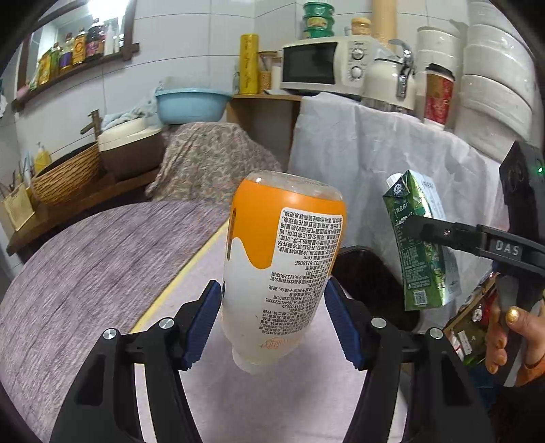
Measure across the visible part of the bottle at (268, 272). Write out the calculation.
Actual size ≈ 5.2 cm
Opposite edges: (224, 261), (325, 287)
Size in the image = sqrt((325 - 224)^2 + (287 - 261)^2) = 104 px
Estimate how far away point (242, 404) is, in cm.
14.7
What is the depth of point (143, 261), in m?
0.287
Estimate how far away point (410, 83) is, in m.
0.370
